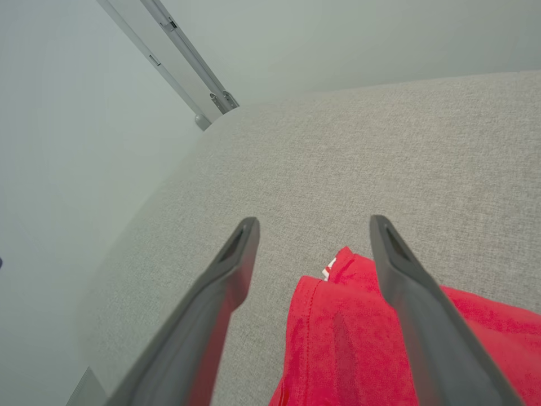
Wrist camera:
Please report the distance between the lens and pixel (139, 172).
80.0 cm.
More than 10 cm between the camera and pixel (289, 323)? Write 1 for yes and 0 for no.
1
Compare the depth of pixel (508, 79) and pixel (319, 100). Which is farther?
Pixel (319, 100).
